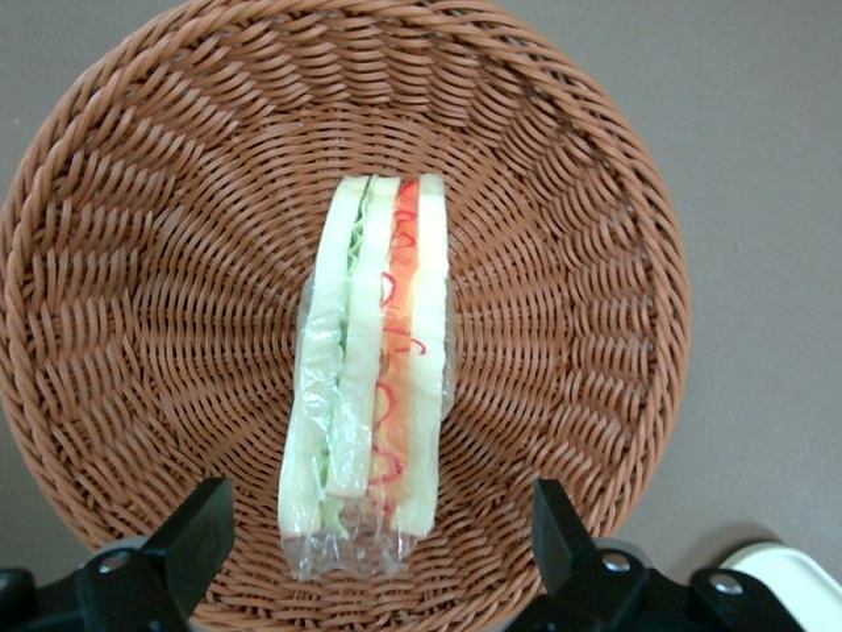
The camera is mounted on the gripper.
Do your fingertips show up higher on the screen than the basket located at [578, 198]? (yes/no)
no

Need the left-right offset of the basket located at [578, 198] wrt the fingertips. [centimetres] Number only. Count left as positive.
-8.2

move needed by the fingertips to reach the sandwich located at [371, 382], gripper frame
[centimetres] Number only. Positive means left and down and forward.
[0.5, -3.3, 0.6]

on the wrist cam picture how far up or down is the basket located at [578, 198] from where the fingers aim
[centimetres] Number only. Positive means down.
-9.6

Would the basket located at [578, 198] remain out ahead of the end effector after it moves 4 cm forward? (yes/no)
yes

